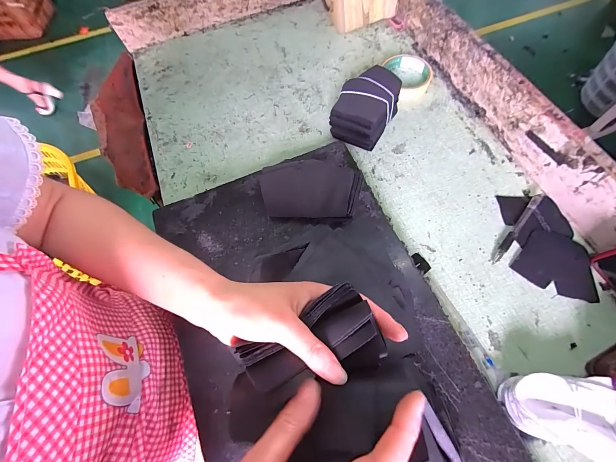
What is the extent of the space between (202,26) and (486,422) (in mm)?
814

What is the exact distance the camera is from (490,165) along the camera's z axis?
43.6cm

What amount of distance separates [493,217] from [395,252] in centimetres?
16.4

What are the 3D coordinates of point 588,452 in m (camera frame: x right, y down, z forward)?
(0.265, 0.209, 0.267)

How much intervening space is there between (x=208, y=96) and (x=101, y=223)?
354 millimetres

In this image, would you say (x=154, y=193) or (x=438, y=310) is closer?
(x=438, y=310)

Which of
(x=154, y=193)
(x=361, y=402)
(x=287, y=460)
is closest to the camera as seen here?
(x=287, y=460)

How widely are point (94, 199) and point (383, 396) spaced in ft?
1.064

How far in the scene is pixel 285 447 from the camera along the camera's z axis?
174 mm

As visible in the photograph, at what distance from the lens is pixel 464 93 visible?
488 millimetres

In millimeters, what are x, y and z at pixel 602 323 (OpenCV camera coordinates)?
(352, 111, 339)

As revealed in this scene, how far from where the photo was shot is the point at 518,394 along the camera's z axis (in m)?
0.291

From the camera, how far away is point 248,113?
500 millimetres

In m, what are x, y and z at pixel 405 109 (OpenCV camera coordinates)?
(0.170, -0.211, 0.492)

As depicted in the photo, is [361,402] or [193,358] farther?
[193,358]

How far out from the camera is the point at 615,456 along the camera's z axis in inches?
10.22

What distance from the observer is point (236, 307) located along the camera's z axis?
0.213 m

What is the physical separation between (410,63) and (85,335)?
24.00 inches

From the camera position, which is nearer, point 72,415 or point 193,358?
point 72,415

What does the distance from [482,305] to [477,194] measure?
0.532 feet

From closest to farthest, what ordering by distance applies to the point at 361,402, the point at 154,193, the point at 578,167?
1. the point at 361,402
2. the point at 578,167
3. the point at 154,193

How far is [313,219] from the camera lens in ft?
1.259

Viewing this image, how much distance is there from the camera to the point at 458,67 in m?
0.482
